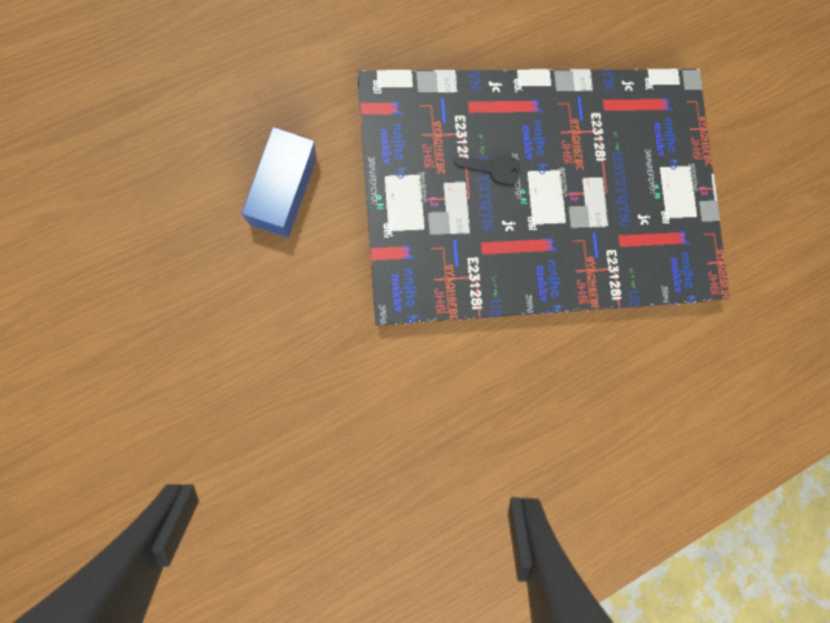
**Is the key left or right of the gripper, and by how much, in centimetres?**
right: 5.8cm

**how far to the book from the fingertips
Answer in centimetres.**
26.9cm

**Work out how far the block is from the camera's viewpoint. Answer in centimetres.**
30.0cm

**What is the projected distance from the fingertips to the key along the approach direction, in centimetres?**
25.1cm

**If the hand keeps moving straight where it points, how far until the fingertips are level with the surface at column 579, row 155, in centimetres?**
26.9cm

**Distance from the jaw tips to the surface at column 428, row 49 along the approach axis, in centimetres?**
31.7cm

**How much does the wrist need to advance for the fingertips to be even with the surface at column 656, row 370, in centimetres?**
20.1cm

**Would you say the block is left or right of the gripper?**
left

